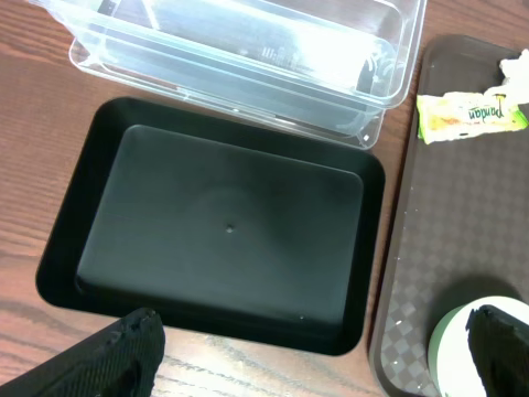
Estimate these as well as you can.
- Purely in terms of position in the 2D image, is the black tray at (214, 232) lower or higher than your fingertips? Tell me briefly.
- In the 2D image, the black tray at (214, 232) appears higher than the fingertips.
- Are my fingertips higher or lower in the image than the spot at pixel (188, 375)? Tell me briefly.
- In the image, the fingertips appear higher than the spot at pixel (188, 375).
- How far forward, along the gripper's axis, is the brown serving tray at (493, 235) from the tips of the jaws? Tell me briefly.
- I'd say 255 mm.
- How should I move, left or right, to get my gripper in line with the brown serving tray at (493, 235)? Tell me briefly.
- Right, that's it.
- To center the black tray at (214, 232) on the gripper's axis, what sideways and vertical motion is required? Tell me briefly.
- Go 95 mm left and 106 mm down.
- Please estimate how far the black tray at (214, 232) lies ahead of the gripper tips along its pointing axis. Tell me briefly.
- Close to 222 mm.
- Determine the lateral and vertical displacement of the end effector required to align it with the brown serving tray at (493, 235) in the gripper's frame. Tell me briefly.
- Move the gripper 192 mm right and 130 mm down.
